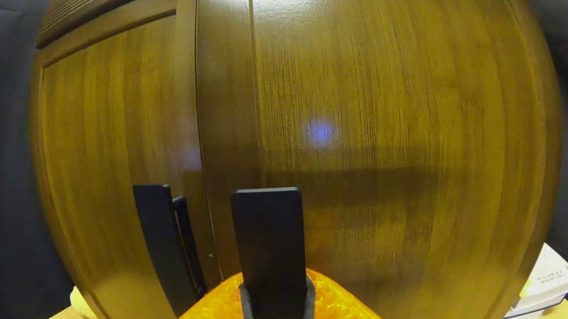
Which object lies further away from the lens, the surface at <150, 166> or the surface at <439, 98>?
I'd go with the surface at <150, 166>.
How far from the camera would you say the surface at <167, 214> is?
163mm, roughly.
Which object, the surface at <413, 53> or the surface at <161, 246>, has more distance to the camera?
I'd go with the surface at <161, 246>.
Calculate the distance from the surface at <413, 53> to the surface at <315, 92>.
71mm
